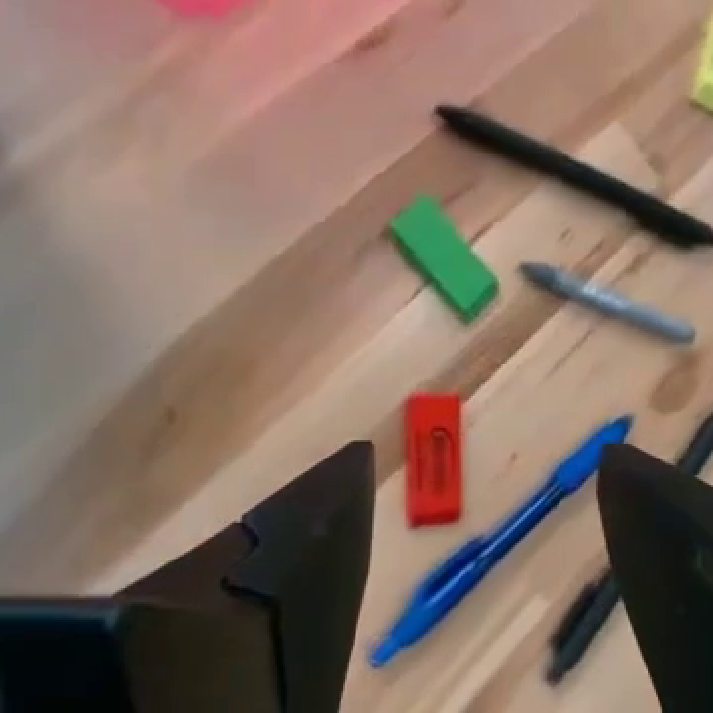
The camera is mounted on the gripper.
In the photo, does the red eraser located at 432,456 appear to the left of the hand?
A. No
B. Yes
B
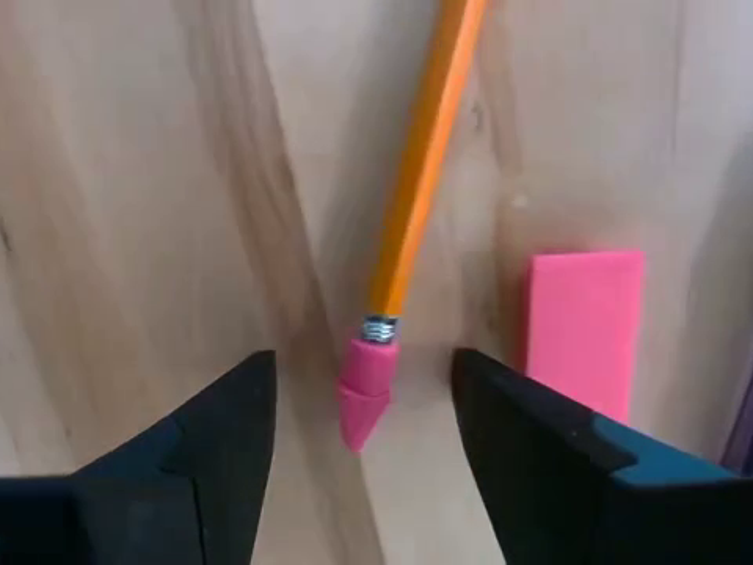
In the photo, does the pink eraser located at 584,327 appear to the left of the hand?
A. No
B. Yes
A
